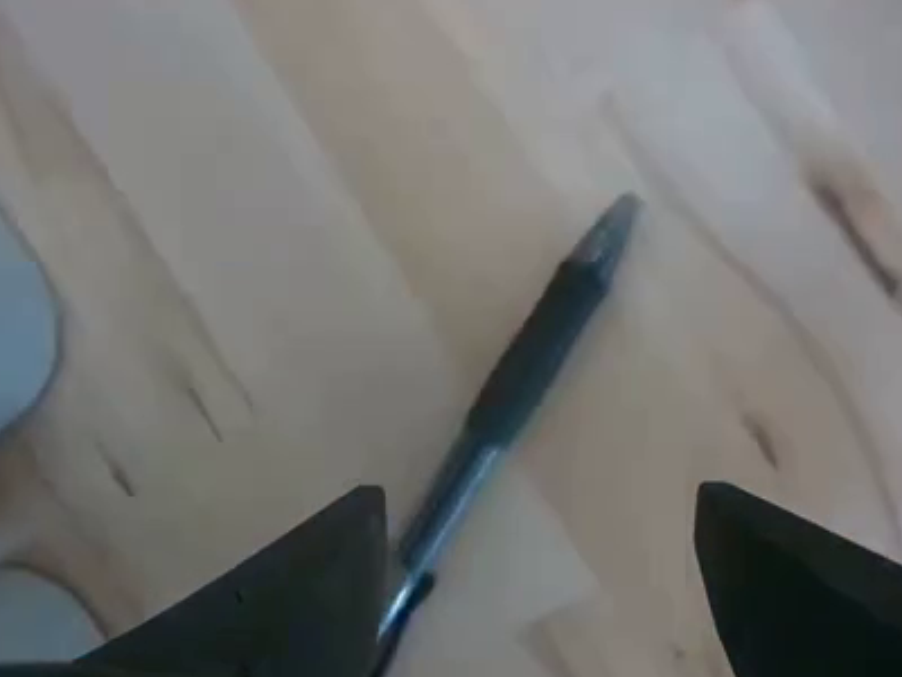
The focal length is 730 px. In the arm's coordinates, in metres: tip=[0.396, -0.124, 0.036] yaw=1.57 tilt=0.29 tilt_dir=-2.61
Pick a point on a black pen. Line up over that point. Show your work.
Black pen: at (522, 377)
Where the gripper would land: (555, 446)
Gap right in the image: about -0.007 m
Gap up in the image: about 0.015 m
Image right, in the arm's axes = (cos(yaw), sin(yaw)) = (cos(1.57), sin(1.57)) = (0.001, 1.000)
Image up, in the arm's axes = (-sin(yaw), cos(yaw)) = (-1.000, 0.001)
Move = gap right * image right + gap up * image up = -0.007 * (0.001, 1.000) + 0.015 * (-1.000, 0.001) = (-0.015, -0.007) m
Target = tip + move = (0.396, -0.124) + (-0.015, -0.007) = (0.381, -0.131) m
Length of the move = sqrt((-0.015)^2 + (-0.007)^2) = 0.017 m
Lined up already (within 0.02 m)? 0.017 < 0.02, so yes
